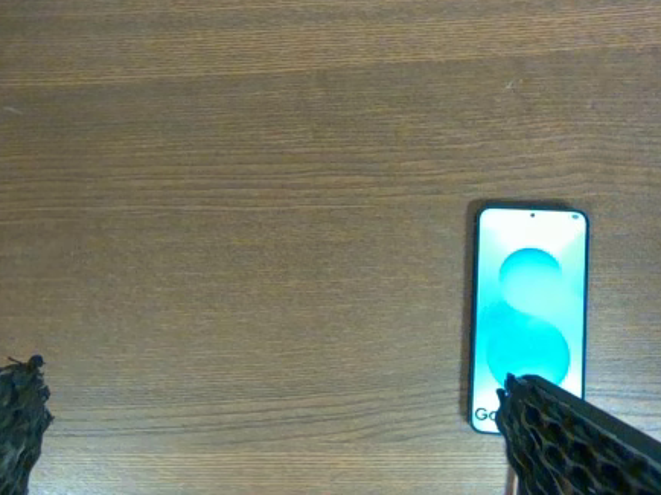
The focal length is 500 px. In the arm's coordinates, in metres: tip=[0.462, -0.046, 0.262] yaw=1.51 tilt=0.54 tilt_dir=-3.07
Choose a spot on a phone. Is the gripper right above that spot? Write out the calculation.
Phone: at (530, 238)
Where the gripper would land: (308, 297)
Error right in the picture ≈ 0.155 m
Error up in the picture ≈ 0.043 m
Picture right, in the arm's axes = (cos(yaw), sin(yaw)) = (cos(1.51), sin(1.51)) = (0.061, 0.998)
Picture up, in the arm's axes = (-sin(yaw), cos(yaw)) = (-0.998, 0.061)
Move = error right × picture right + error up × picture up = 0.155 × (0.061, 0.998) + 0.043 × (-0.998, 0.061) = (-0.033, 0.157) m
Target = tip + move = (0.462, -0.046) + (-0.033, 0.157) = (0.429, 0.111) m
Length of the move = √((-0.033)² + 0.157²) = 0.160 m
Lined up (within 0.02 m)? 0.160 ≥ 0.02, so no
